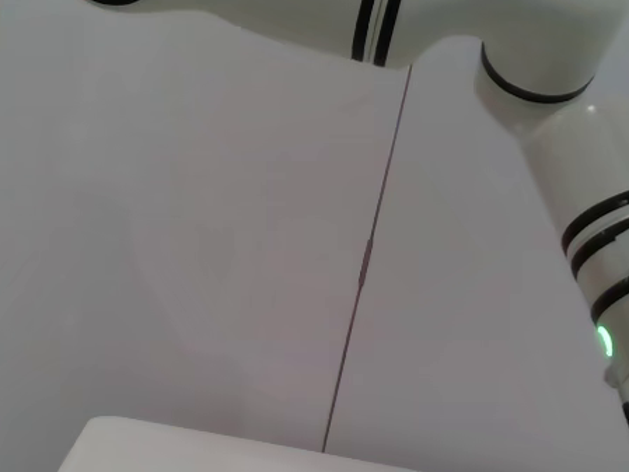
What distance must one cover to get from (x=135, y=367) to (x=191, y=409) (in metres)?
0.061

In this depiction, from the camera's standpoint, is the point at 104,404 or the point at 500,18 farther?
the point at 104,404

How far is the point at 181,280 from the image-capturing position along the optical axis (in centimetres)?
74.4

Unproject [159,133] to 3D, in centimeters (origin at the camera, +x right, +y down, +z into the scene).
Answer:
(-13.3, -8.8, 73.3)

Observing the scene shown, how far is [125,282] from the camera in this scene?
74.1 cm

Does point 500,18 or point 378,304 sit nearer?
point 500,18

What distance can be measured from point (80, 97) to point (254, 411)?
0.311 meters

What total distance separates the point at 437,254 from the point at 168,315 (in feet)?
0.798

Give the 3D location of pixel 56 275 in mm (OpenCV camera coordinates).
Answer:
(-221, 34, 737)

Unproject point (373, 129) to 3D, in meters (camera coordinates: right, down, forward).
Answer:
(0.052, -0.094, 0.741)

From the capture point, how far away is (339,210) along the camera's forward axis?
74.7cm

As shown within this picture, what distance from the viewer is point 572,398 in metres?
0.769

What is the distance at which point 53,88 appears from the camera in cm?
72.6

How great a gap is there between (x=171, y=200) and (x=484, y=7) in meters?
0.412

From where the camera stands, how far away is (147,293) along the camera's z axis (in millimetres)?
743

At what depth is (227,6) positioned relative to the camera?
0.383m

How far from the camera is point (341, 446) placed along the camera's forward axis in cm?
76.7

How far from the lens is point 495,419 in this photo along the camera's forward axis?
30.27 inches

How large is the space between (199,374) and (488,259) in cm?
27.6

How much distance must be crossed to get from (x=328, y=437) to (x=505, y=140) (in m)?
0.309

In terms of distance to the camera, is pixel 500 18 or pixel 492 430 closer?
pixel 500 18
